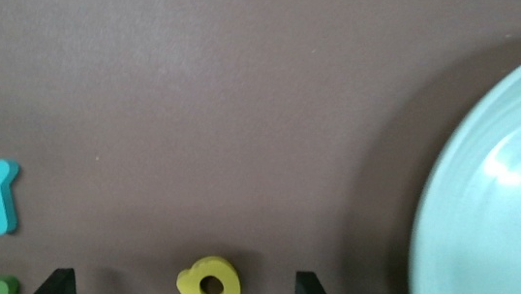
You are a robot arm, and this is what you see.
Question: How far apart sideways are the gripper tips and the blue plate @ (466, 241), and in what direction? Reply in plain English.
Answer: 4.7 inches right, approximately.

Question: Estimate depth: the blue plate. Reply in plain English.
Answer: 6.3 inches.

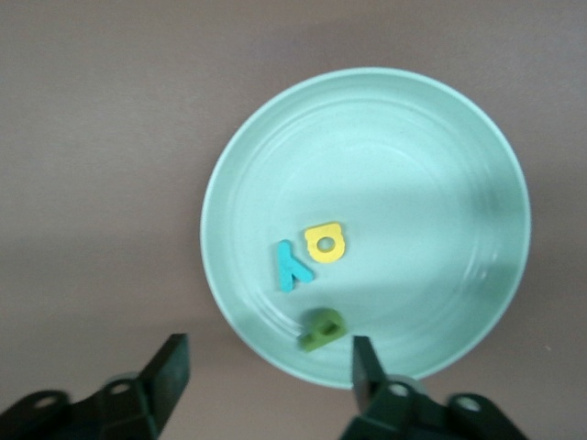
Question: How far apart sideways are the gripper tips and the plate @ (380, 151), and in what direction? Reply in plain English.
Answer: 2.6 inches right, approximately.

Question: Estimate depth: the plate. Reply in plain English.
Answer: 8.9 inches.

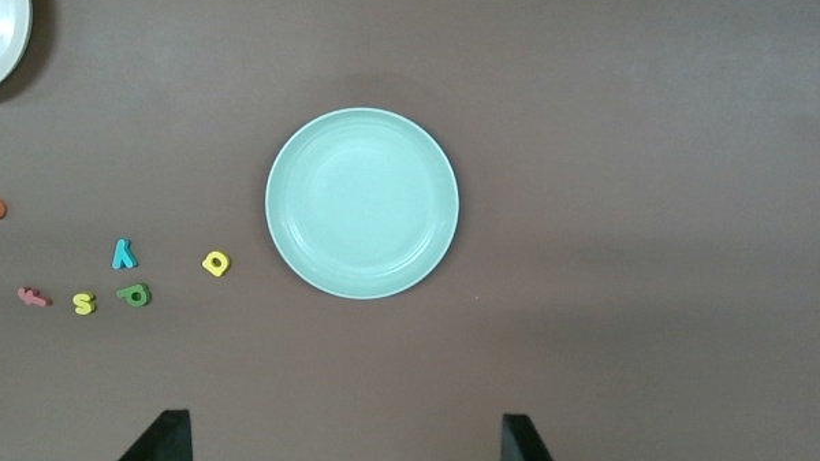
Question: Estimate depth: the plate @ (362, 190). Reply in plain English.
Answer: 22.1 inches.

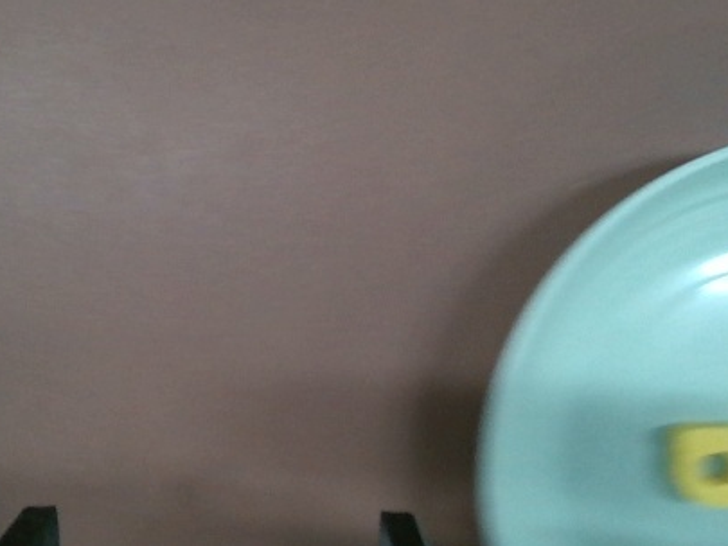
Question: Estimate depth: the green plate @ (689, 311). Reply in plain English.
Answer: 8.5 inches.

